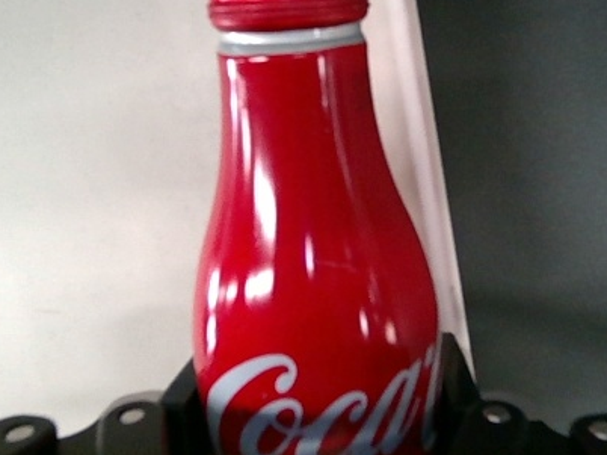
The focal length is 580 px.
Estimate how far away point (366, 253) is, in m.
0.100
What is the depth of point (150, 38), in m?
0.175
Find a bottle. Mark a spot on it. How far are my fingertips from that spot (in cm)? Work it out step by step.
Where the fingertips would meet: pixel (325, 359), depth ≈ 15.5 cm
Bottle: pixel (316, 316), depth ≈ 9.8 cm
Ahead = object depth - fingertip depth = 9.8 - 15.5 = -5.7 cm
Right of the fingertips ≈ 0.2 cm
Down from the fingertips ≈ -2.7 cm
Distance = √(ahead² + right² + down²) = √((-5.7)² + 0.2² + (-2.7)²) = 6.3 cm
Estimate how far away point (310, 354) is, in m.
0.098
